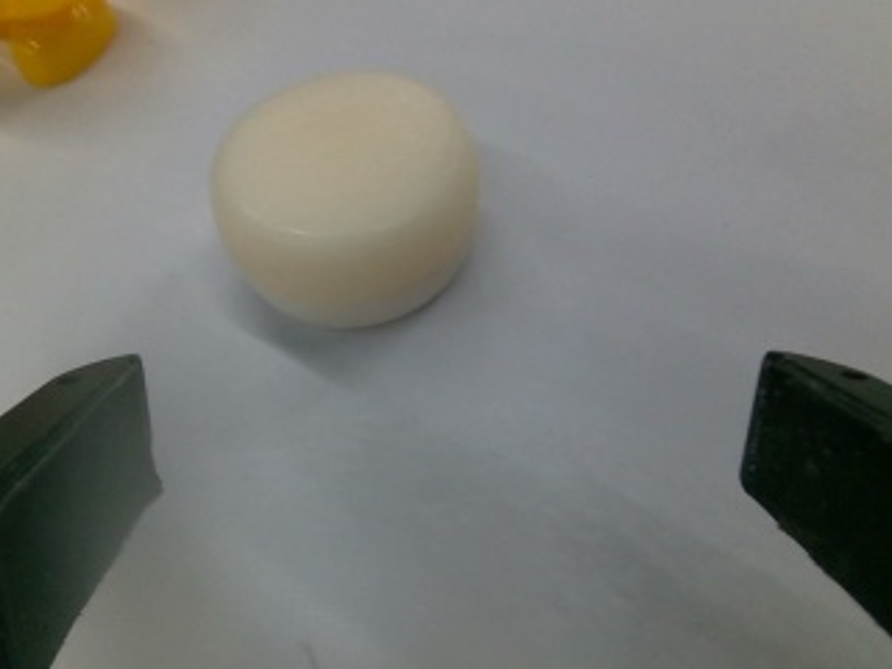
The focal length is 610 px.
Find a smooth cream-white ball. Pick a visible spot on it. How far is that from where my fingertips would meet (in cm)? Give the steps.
Where the fingertips would meet: at (437, 369), depth ≈ 11.2 cm
Smooth cream-white ball: at (347, 174), depth ≈ 14.1 cm
Forward = object depth - fingertip depth = 14.1 - 11.2 = 2.9 cm
Right of the fingertips ≈ -1.9 cm
Down from the fingertips ≈ -4.4 cm
Straight-line distance = sqrt(forward^2 + right^2 + down^2) = sqrt(2.9^2 + (-1.9)^2 + (-4.4)^2) = 5.6 cm
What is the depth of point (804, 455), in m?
0.079
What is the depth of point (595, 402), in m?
0.142
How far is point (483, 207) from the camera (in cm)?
17.7
